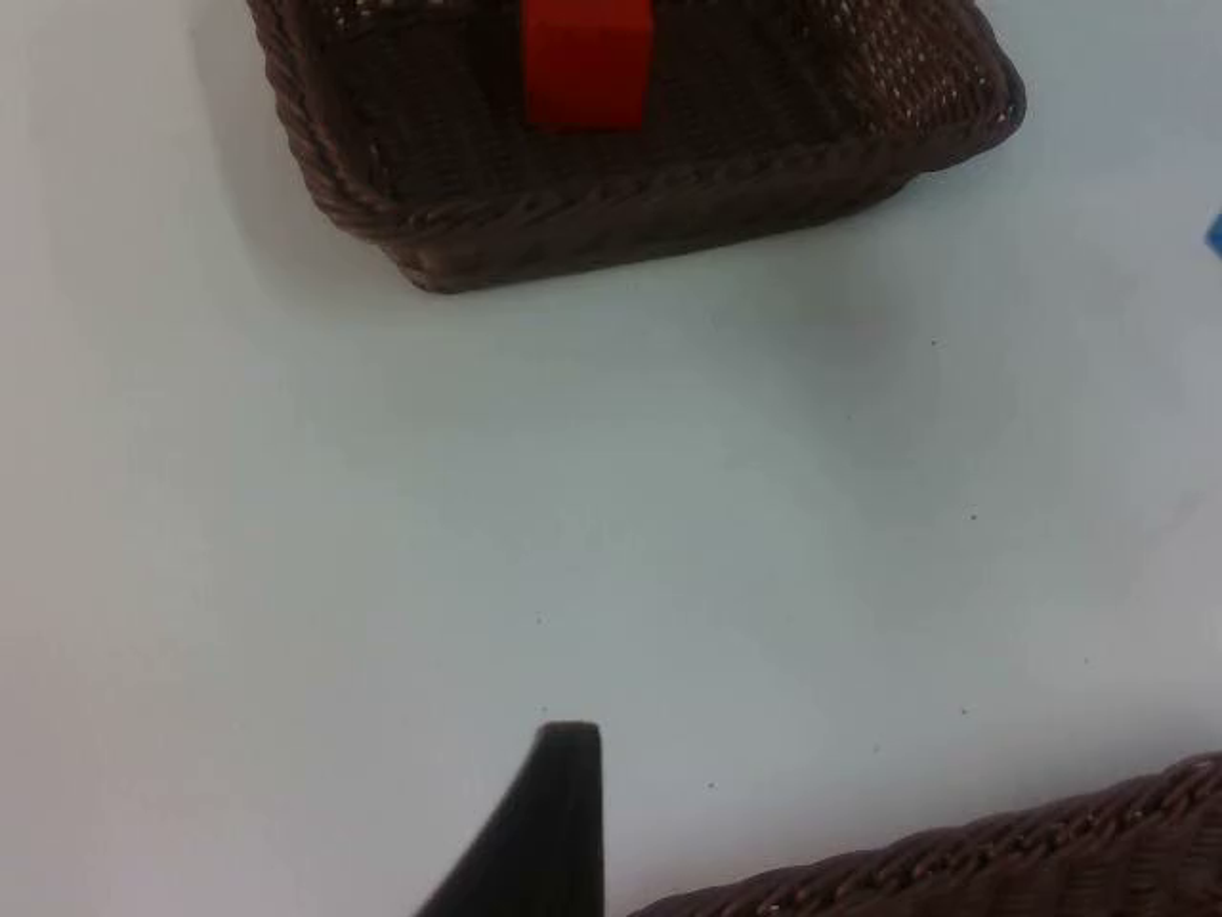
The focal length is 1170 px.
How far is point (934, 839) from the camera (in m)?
0.335
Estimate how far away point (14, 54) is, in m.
0.513
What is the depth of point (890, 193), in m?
0.518
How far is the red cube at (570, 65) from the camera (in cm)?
47.5
